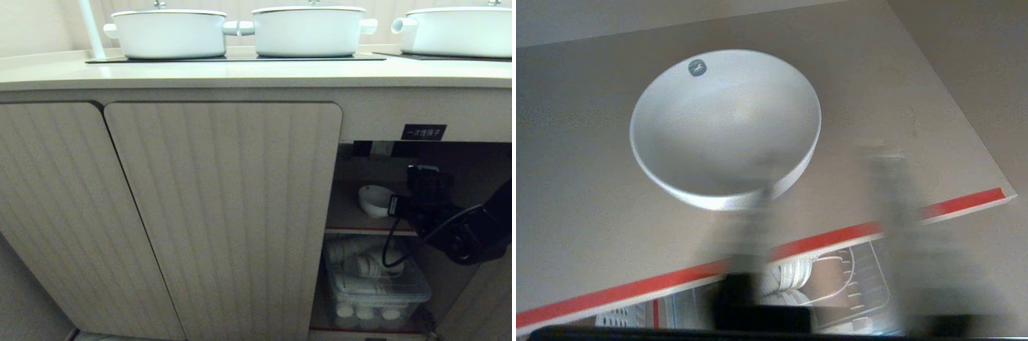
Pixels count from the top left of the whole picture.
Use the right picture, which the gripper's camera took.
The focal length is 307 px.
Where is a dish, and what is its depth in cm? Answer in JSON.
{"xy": [723, 124], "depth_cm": 21.1}
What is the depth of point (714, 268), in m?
0.209
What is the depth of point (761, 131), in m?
0.209
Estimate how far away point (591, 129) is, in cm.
26.2
